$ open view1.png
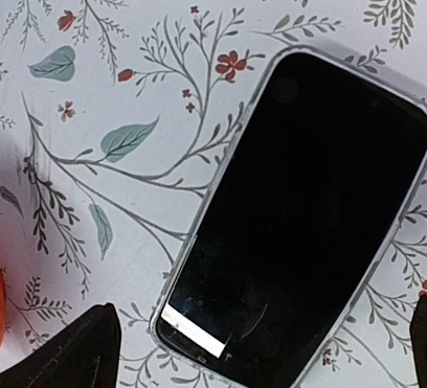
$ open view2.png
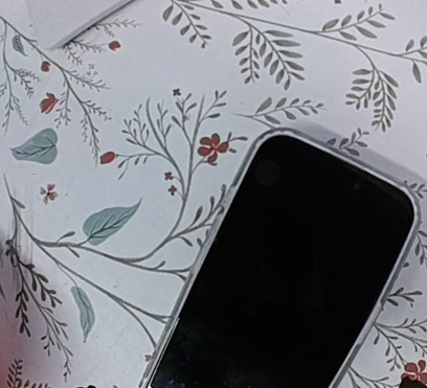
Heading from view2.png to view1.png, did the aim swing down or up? down
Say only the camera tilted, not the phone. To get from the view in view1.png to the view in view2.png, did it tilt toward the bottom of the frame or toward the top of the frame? toward the top of the frame
